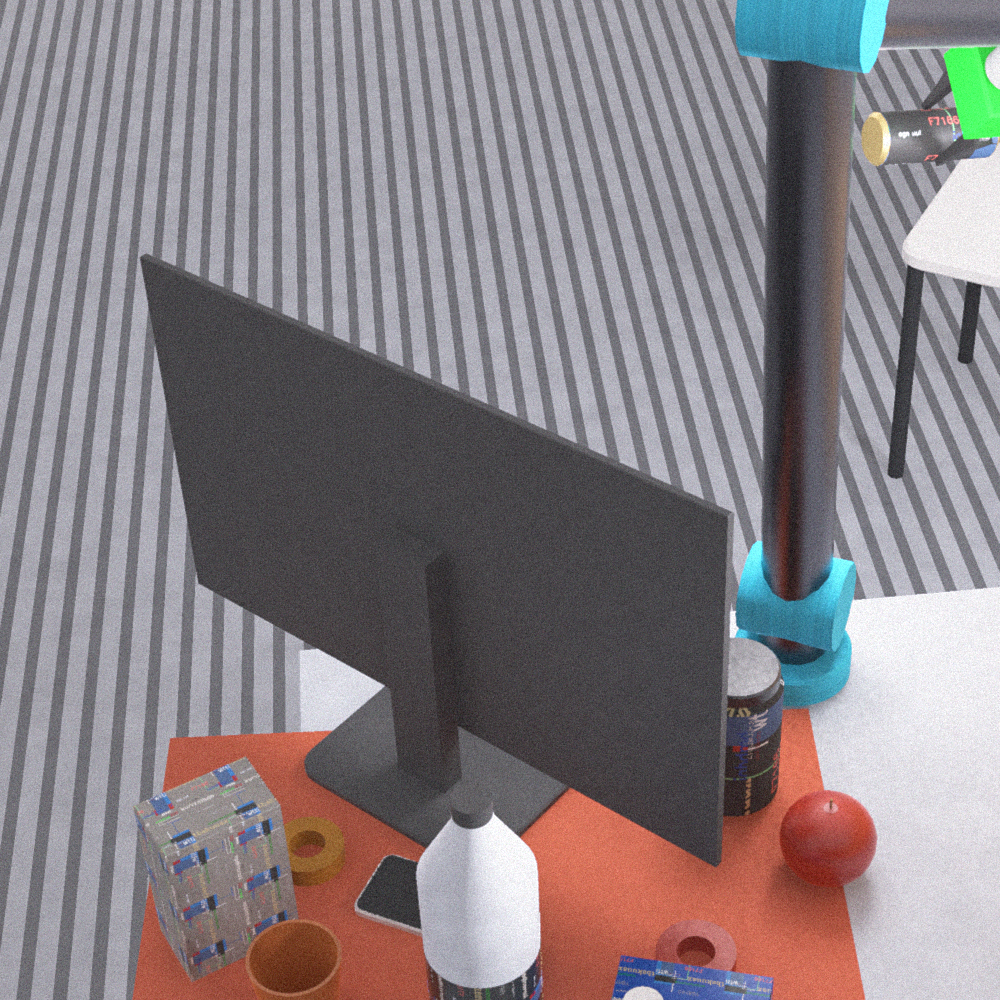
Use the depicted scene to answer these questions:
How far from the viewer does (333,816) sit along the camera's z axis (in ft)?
6.08

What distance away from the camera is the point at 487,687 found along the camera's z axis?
176.9 cm

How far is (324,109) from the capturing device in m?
4.71

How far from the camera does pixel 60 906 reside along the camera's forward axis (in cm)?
290.4

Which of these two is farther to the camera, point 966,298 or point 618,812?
point 966,298

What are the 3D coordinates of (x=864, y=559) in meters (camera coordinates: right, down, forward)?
(0.605, 0.099, 3.409)

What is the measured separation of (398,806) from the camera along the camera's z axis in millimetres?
1846

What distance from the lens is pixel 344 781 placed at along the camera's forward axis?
73.74 inches

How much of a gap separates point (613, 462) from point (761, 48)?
12.50 inches

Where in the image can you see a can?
(914, 136)

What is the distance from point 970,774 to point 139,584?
1887 mm

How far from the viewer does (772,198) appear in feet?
5.21

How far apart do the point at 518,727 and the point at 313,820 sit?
209 mm

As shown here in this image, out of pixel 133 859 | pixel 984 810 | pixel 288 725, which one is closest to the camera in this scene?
pixel 984 810

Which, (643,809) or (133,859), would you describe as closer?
(643,809)

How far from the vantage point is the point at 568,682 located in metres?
1.69

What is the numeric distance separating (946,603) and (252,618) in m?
1.57

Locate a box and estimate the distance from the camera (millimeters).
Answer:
[216,865], 1653 millimeters

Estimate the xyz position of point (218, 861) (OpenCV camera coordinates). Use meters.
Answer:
(-0.226, 0.291, 1.652)
